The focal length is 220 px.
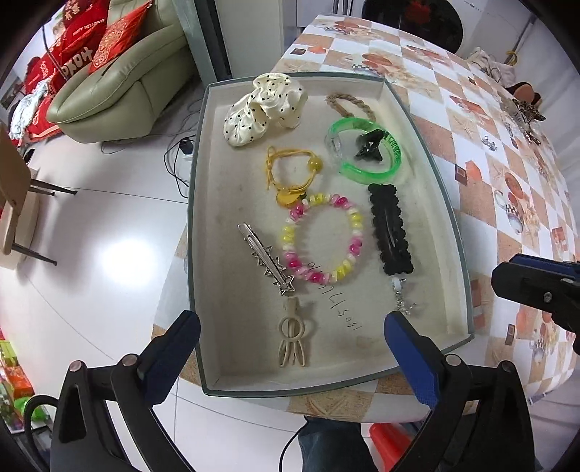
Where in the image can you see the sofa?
[120,91]

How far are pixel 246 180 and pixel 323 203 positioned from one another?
0.071 m

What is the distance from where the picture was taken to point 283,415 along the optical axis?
62.5cm

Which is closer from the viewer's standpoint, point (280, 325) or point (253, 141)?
point (280, 325)

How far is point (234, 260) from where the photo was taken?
174 mm

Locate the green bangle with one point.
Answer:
(366, 153)

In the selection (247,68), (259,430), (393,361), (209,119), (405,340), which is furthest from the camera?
(247,68)

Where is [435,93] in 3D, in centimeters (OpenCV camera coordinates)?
(23.2, -25.1, 24.2)

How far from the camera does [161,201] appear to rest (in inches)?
32.12

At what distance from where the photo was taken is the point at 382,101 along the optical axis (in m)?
0.217

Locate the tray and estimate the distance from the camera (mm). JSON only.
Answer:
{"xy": [198, 254], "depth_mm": 154}

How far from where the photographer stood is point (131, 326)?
0.700m

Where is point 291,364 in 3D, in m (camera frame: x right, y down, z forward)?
(-0.001, 0.089, 0.154)

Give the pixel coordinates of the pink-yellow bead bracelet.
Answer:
[323,240]

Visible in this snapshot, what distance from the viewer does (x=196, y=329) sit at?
9.9 centimetres

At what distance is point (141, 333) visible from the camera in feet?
2.281

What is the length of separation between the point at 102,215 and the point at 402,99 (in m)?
1.241

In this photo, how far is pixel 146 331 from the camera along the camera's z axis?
699 mm

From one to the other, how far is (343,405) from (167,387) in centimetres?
14.2

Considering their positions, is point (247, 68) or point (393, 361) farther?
point (247, 68)

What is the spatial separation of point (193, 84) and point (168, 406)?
1.663 meters

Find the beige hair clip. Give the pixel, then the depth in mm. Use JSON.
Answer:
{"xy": [293, 336], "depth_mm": 159}
